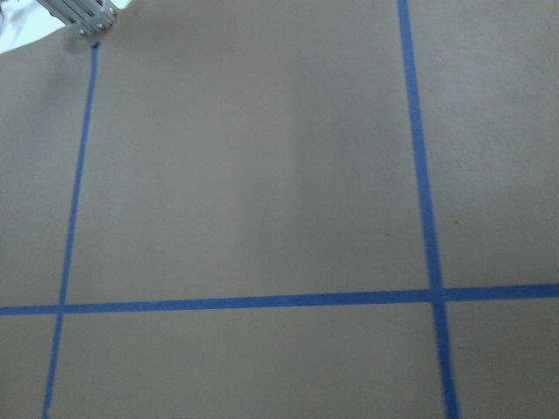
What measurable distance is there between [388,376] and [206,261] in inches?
7.68

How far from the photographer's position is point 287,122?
411 millimetres

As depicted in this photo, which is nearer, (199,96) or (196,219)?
(196,219)

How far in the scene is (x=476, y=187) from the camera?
32.8 cm

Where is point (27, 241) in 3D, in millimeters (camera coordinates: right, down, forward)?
(-313, 41, 499)

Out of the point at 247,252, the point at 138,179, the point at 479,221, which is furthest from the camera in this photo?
the point at 138,179

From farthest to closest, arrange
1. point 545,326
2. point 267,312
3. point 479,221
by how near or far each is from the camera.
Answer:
point 267,312, point 479,221, point 545,326

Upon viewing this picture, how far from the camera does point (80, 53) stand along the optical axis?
1.854 ft

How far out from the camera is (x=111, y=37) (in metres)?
0.55

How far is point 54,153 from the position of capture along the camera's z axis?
527mm

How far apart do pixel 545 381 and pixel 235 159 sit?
0.32 meters

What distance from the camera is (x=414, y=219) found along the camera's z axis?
1.109ft

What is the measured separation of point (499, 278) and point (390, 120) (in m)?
0.16

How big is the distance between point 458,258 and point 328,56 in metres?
0.24

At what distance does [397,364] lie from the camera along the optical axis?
12.27 inches

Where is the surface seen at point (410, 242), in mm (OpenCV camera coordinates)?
(107, 28, 334)

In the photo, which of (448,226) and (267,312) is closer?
(448,226)

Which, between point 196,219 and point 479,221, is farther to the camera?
point 196,219

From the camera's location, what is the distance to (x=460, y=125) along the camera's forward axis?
34.7 cm

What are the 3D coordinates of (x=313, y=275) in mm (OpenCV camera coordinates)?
(29, 59, 356)

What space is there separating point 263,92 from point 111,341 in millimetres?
303

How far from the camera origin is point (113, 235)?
0.45 m

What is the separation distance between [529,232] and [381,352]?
14.5 cm
